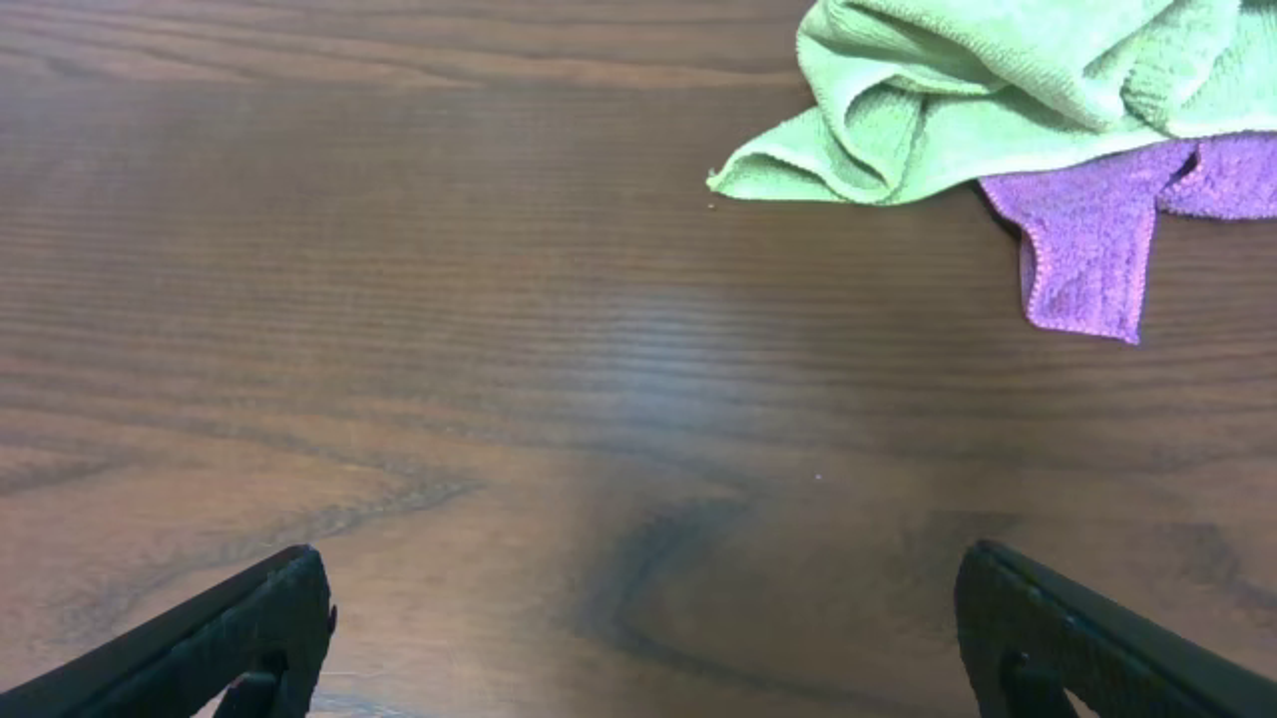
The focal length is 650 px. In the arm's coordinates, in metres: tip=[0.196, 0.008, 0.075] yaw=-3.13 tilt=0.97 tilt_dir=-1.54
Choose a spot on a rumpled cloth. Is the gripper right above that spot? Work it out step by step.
Rumpled cloth: pixel (988, 82)
Going straight down, the gripper lands at: (641, 660)
Gap right in the image: about 0.125 m
Gap up in the image: about 0.189 m
Image right, in the arm's axes = (cos(yaw), sin(yaw)) = (cos(-3.13), sin(-3.13)) = (-1.000, -0.012)
Image up, in the arm's axes = (-sin(yaw), cos(yaw)) = (0.012, -1.000)
Move = gap right * image right + gap up * image up = 0.125 * (-1.000, -0.012) + 0.189 * (0.012, -1.000) = (-0.123, -0.191) m
New position = tip + move = (0.196, 0.008) + (-0.123, -0.191) = (0.073, -0.183) m
Distance to move = sqrt((-0.123)^2 + (-0.191)^2) = 0.227 m
Lined up (within 0.02 m)? 0.227 >= 0.02, so no
